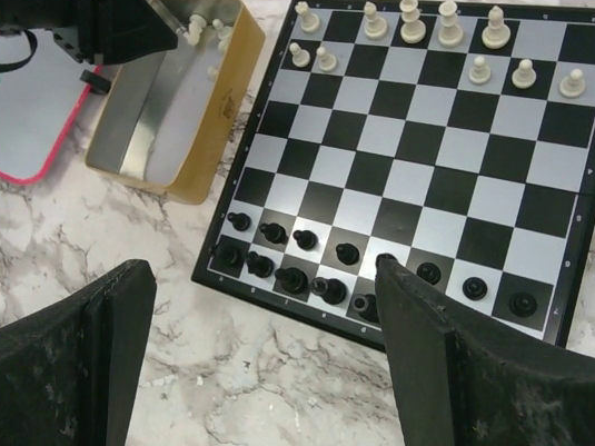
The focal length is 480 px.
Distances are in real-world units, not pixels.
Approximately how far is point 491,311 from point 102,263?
0.359m

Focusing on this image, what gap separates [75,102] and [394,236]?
14.90 inches

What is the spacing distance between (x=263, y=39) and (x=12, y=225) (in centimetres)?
35.3

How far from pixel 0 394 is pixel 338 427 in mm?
328

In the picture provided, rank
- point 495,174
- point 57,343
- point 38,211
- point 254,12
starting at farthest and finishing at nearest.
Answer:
point 38,211
point 254,12
point 495,174
point 57,343

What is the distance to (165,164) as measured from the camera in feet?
1.562

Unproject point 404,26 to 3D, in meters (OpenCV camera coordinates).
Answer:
(0.087, -0.161, 0.393)

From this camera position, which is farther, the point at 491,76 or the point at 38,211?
the point at 38,211

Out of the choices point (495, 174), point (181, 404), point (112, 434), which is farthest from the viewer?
point (181, 404)

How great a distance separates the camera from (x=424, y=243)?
355 millimetres

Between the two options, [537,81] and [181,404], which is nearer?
[537,81]

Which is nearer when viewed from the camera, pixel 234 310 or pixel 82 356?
pixel 82 356

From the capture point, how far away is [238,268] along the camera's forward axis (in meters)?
0.404

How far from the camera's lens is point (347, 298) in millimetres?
365

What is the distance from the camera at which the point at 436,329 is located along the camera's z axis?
0.093 metres

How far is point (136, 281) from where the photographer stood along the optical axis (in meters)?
0.130

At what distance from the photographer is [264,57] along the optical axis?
0.468 metres

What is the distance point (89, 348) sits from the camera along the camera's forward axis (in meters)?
0.099

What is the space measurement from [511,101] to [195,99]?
0.962 feet

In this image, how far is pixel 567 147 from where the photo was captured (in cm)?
33.7

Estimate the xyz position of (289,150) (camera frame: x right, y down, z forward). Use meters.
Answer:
(-0.007, -0.062, 0.415)

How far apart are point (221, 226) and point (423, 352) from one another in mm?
332

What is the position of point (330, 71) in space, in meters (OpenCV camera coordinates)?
(0.029, -0.132, 0.418)
